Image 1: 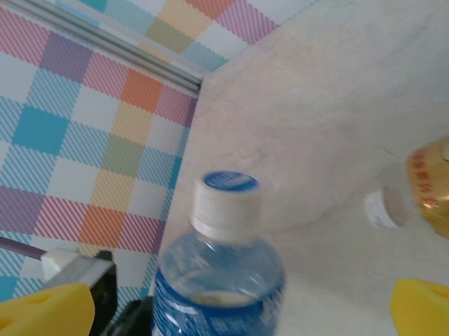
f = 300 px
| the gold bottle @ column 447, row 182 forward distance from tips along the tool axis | 0.088m |
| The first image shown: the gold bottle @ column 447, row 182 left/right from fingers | right by 0.122m |
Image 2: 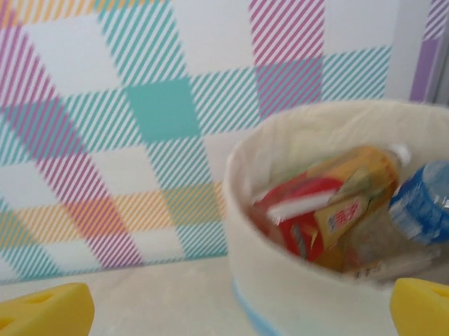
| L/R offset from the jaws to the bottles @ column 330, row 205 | right by 0.080m |
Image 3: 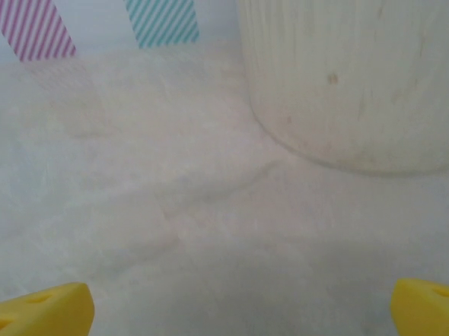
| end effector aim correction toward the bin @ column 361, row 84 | right by 0.066m, up by 0.050m |
